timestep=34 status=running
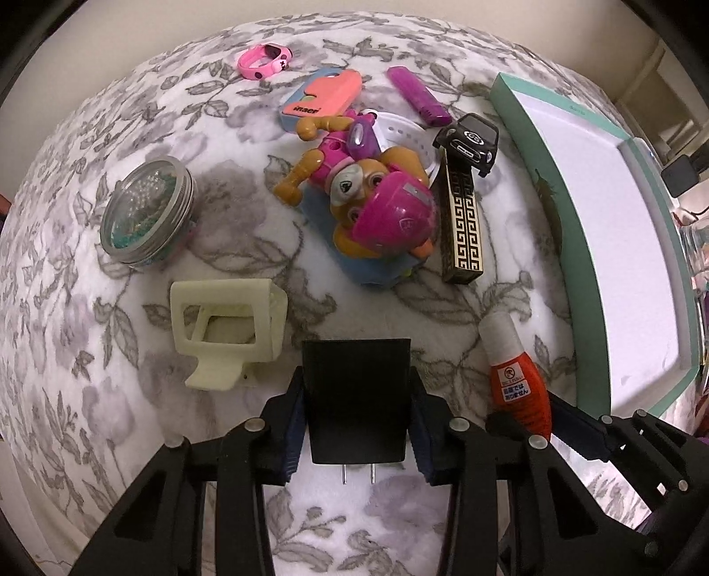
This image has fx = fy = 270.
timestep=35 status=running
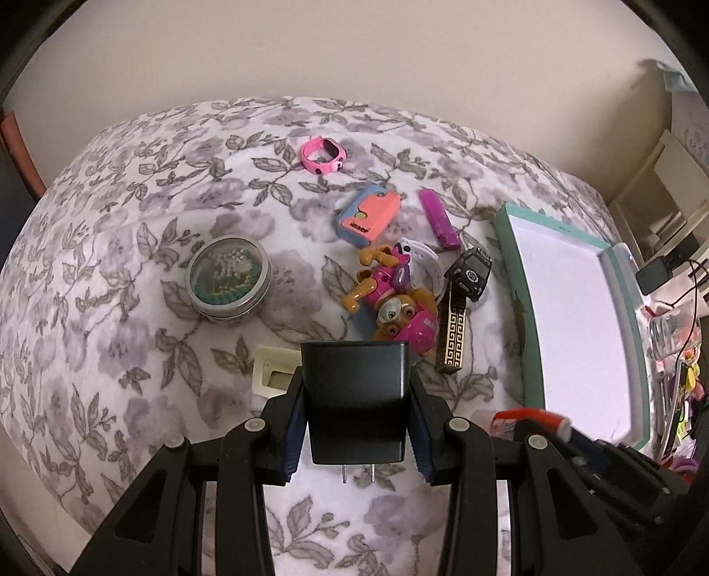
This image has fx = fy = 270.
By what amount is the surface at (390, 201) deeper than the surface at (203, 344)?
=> 5.5 centimetres more distance.
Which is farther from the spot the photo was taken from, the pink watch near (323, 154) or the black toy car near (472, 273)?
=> My answer is the pink watch.
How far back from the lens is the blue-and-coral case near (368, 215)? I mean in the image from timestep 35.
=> It's 23.9 centimetres away.
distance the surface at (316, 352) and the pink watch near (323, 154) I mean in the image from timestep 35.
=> Estimated: 29.1 centimetres.
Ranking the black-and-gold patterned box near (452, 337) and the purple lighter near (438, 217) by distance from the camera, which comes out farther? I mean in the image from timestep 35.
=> The purple lighter, it's more distant.
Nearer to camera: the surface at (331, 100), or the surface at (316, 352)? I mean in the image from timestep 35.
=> I'd say the surface at (316, 352).
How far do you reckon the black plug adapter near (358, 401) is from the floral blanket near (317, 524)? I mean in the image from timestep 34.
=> 8.4 centimetres or so.
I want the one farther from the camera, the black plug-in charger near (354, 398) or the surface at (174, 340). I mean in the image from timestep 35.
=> The surface at (174, 340) lies farther out.
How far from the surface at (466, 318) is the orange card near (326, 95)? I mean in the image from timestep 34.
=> They're about 16.6 centimetres apart.
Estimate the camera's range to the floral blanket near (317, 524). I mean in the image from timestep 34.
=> Its depth is about 10.8 centimetres.
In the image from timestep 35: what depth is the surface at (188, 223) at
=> The camera is 23.6 centimetres from the surface at (188, 223).
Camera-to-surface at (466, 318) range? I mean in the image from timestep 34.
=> Estimated at 13.3 centimetres.
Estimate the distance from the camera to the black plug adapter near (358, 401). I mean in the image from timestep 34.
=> The depth is 9.6 centimetres.
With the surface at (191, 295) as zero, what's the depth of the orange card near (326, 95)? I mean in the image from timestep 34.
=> The orange card near (326, 95) is 4.0 centimetres farther back.
